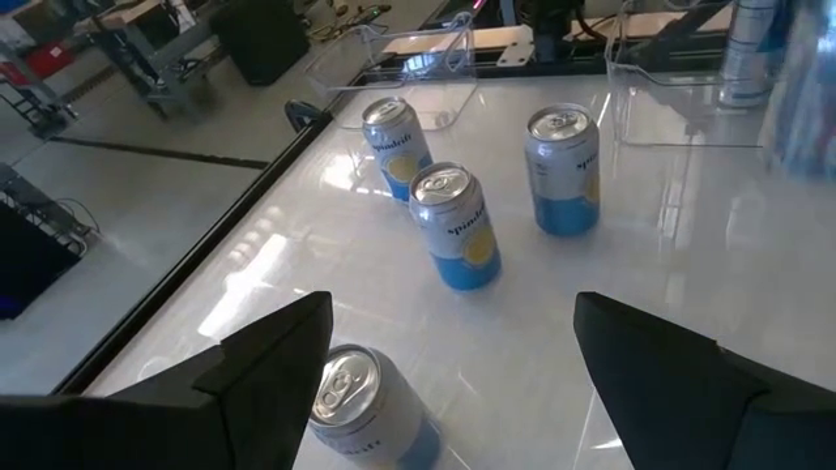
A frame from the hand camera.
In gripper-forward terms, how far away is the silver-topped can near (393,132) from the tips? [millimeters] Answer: 389
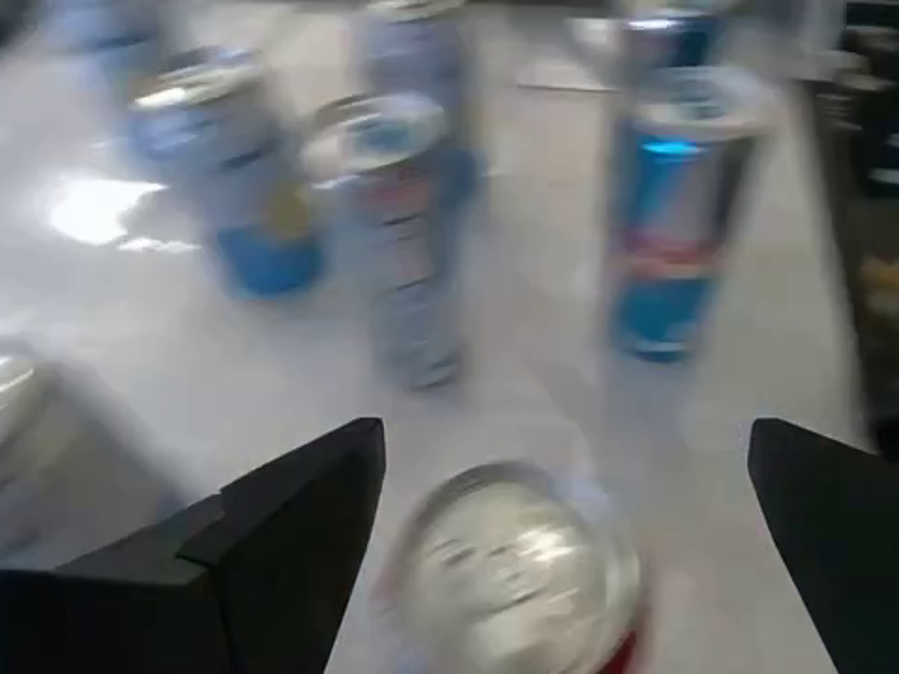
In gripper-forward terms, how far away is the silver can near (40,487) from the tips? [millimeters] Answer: 51
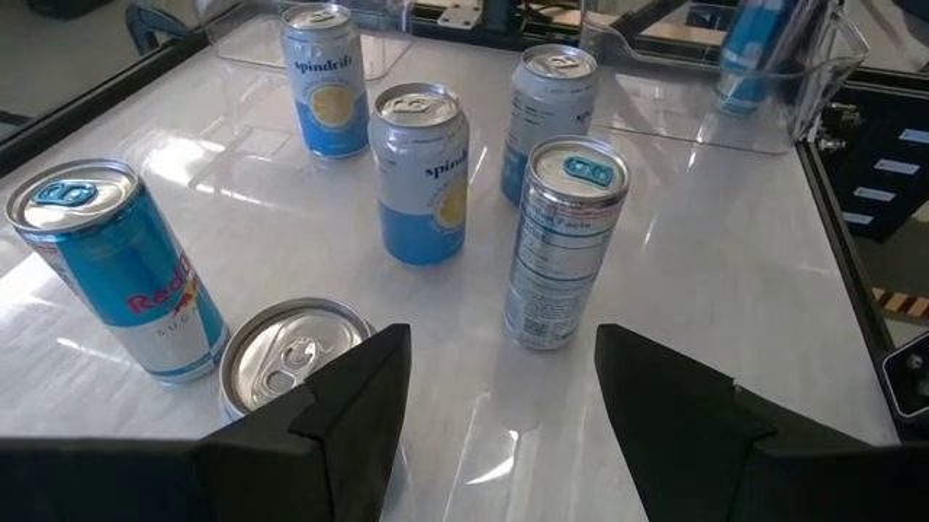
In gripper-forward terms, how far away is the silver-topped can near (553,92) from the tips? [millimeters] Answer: 256
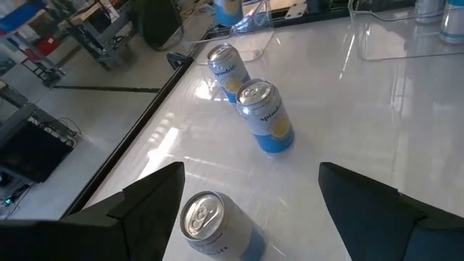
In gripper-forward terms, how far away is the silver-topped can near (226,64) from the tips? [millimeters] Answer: 371
